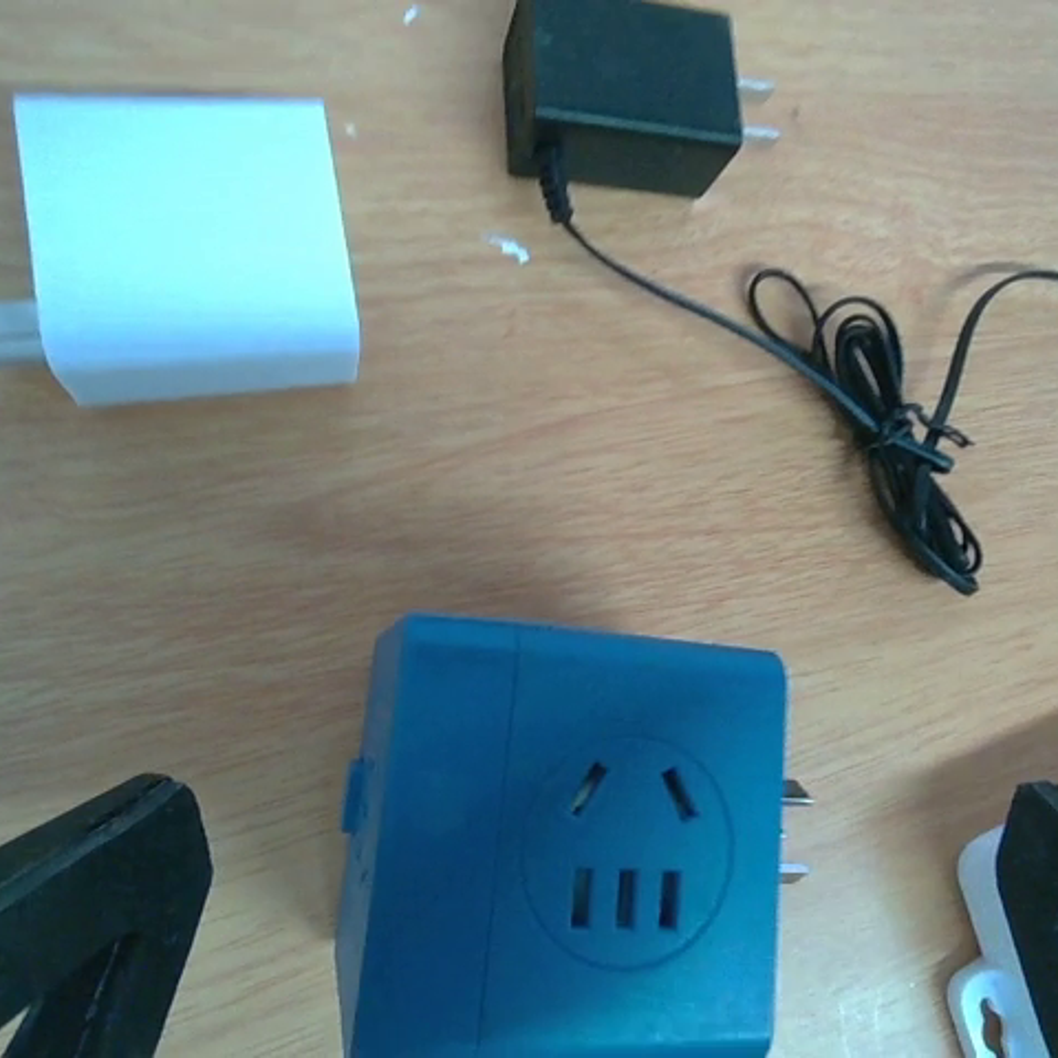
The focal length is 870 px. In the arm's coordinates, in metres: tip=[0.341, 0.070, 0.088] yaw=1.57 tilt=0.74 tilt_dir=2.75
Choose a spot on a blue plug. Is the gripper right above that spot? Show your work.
Blue plug: at (565, 860)
Going straight down, the gripper lands at: (549, 807)
Error right in the image ≈ 0.003 m
Error up in the image ≈ -0.007 m
Image right, in the arm's axes = (cos(yaw), sin(yaw)) = (cos(1.57), sin(1.57)) = (0.001, 1.000)
Image up, in the arm's axes = (-sin(yaw), cos(yaw)) = (-1.000, 0.001)
Move = error right * image right + error up * image up = 0.003 * (0.001, 1.000) + (-0.007) * (-1.000, 0.001) = (0.007, 0.003) m
Target = tip + move = (0.341, 0.070) + (0.007, 0.003) = (0.348, 0.073) m
Distance to move = sqrt(0.007^2 + 0.003^2) = 0.008 m
Lined up (within 0.02 m)? 0.008 < 0.02, so yes
